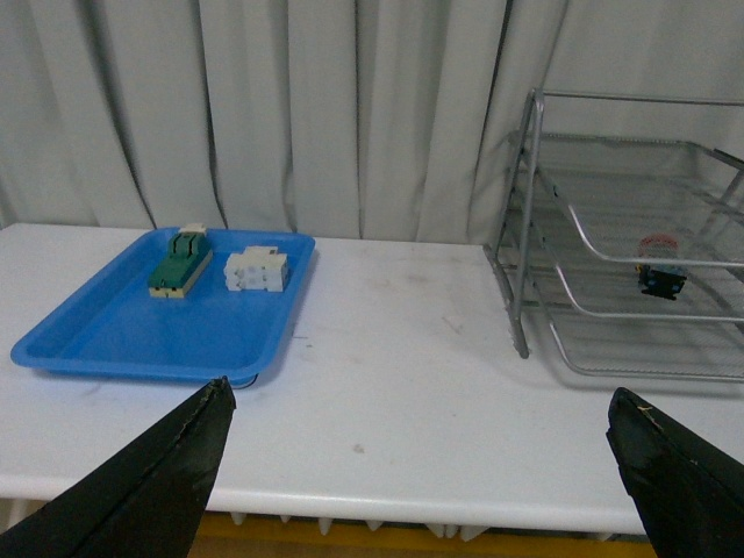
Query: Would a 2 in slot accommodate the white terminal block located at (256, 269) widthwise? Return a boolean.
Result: false
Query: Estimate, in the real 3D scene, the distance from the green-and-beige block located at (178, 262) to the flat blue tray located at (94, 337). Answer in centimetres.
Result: My estimate is 15.2 cm.
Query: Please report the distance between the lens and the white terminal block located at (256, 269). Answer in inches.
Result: Maybe 24.0 in.
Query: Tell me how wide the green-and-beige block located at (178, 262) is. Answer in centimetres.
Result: The green-and-beige block located at (178, 262): about 5.7 cm.
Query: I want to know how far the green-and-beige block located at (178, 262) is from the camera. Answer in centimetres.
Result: The camera is 63.9 cm from the green-and-beige block located at (178, 262).
